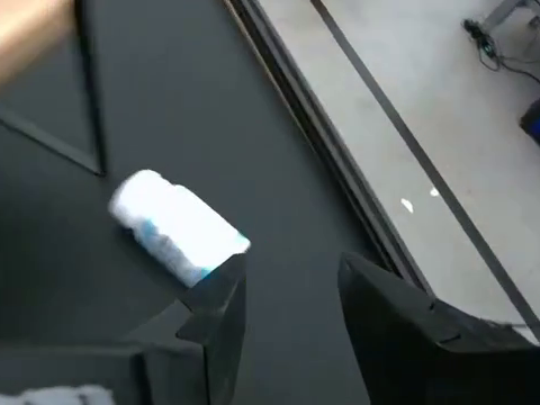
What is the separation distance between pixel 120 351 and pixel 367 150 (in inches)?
60.91

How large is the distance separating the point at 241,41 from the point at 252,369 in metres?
0.32

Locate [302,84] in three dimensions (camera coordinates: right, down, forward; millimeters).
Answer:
(30, -112, 347)

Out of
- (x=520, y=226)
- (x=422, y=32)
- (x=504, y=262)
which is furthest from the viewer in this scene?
(x=422, y=32)

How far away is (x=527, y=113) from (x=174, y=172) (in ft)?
7.28

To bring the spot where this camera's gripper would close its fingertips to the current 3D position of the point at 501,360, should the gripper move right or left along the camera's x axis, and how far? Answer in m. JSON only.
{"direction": "right", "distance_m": 0.022}

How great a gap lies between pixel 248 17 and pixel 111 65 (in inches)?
5.96

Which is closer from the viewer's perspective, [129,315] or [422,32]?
[129,315]

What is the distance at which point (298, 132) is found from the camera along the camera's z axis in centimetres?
34.5

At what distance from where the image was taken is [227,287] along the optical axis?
0.262ft

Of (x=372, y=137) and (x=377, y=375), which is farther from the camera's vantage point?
(x=372, y=137)

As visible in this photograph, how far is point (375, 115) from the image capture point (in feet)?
5.33

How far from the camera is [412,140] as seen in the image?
5.324 ft

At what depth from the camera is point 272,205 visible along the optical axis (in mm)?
299

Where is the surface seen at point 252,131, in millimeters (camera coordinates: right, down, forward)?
(-16, -65, 329)

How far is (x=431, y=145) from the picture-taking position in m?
1.64

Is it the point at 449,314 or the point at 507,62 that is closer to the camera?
the point at 449,314

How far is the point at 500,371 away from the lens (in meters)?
0.04

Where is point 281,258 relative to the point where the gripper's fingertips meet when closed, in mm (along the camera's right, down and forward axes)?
(2, 24, 169)

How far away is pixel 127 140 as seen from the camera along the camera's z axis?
28.8cm

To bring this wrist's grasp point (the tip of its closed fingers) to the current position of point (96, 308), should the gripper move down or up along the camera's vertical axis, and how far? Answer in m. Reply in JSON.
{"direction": "down", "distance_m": 0.049}

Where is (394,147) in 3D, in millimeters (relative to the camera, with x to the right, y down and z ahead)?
(528, -232, 1564)

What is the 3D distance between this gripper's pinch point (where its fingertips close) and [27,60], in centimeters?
13.0

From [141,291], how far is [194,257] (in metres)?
0.05

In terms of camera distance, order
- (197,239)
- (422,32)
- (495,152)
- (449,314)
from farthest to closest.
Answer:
(422,32) > (495,152) > (197,239) > (449,314)

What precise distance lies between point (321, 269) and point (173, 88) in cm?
20.5

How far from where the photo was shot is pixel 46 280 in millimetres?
223
